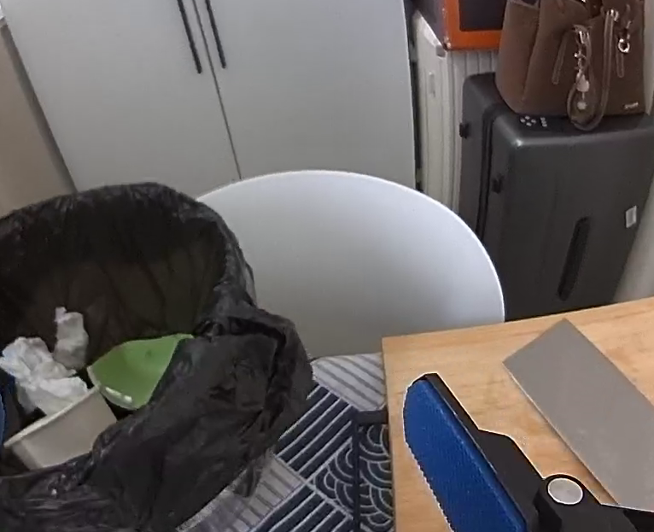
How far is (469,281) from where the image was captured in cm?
49.3

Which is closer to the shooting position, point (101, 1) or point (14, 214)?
point (14, 214)

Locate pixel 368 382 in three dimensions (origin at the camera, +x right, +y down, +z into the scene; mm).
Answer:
(37, 97, 432)

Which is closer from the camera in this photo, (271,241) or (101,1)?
(271,241)

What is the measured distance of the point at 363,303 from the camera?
1.773 ft

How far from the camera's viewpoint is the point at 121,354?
410 mm

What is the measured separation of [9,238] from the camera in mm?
341

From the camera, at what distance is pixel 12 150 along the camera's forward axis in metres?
1.113

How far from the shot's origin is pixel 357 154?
1.439 m

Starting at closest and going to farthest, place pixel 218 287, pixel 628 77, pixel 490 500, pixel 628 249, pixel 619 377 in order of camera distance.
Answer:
1. pixel 490 500
2. pixel 218 287
3. pixel 619 377
4. pixel 628 77
5. pixel 628 249

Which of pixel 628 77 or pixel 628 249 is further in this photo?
pixel 628 249

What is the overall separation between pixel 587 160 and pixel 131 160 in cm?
116.7

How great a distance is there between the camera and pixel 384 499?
35.8 cm

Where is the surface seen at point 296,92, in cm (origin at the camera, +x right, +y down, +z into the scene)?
(-6.6, -44.1, 129.7)

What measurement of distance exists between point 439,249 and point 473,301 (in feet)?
0.197

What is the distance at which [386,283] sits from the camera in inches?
20.90

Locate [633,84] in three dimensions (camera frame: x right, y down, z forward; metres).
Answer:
(0.598, -0.315, 0.823)

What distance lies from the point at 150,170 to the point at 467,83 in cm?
90.3

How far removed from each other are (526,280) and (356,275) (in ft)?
2.152

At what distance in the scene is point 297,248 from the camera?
0.547 metres

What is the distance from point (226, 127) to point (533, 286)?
0.870 meters

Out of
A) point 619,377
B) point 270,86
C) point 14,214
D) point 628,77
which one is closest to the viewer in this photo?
point 14,214

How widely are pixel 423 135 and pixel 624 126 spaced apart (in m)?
0.648
